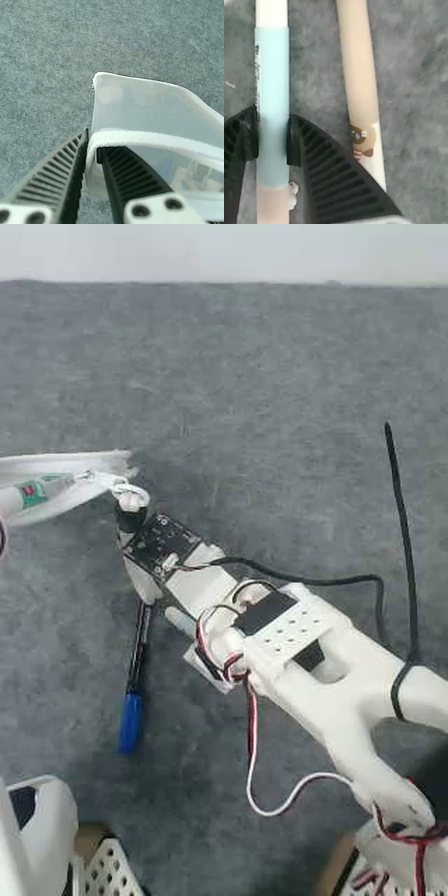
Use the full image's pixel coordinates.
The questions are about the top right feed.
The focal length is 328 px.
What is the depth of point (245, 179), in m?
0.125
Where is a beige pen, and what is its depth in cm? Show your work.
Location: (357, 54)
Opposite edges: (342, 62), (373, 58)
Size in the image = √((373 - 342)² + (62 - 58)²) = 31 px
Physical size ≈ 1.1 cm
Distance = focal length × physical size / size in the image = 328 × 1.1 / 31 = 11.6 cm
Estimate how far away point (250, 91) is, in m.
0.122
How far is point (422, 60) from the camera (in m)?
0.123
